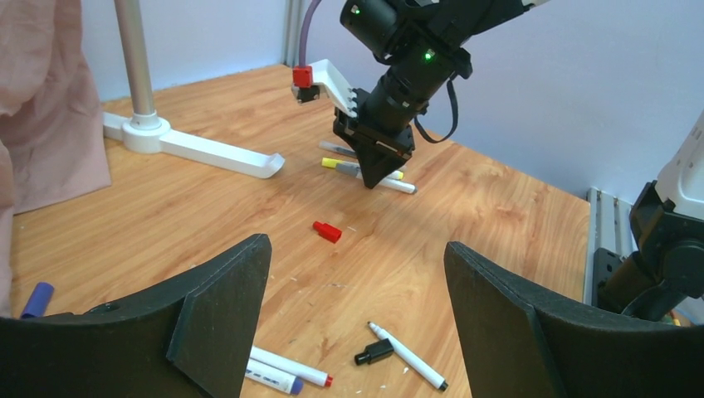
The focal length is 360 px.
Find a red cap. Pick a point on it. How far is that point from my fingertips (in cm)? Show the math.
Where the fingertips would meet: at (356, 247), depth ≈ 14.9 cm
Red cap: at (326, 230), depth ≈ 40.7 cm
Ahead = object depth - fingertip depth = 40.7 - 14.9 = 25.8 cm
Right of the fingertips ≈ -3.5 cm
Down from the fingertips ≈ 1.3 cm
Straight-line distance = √(ahead² + right² + down²) = √(25.8² + (-3.5)² + 1.3²) = 26.1 cm
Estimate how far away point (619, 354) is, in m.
0.050
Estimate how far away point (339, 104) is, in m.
0.395
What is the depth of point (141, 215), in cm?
37.9
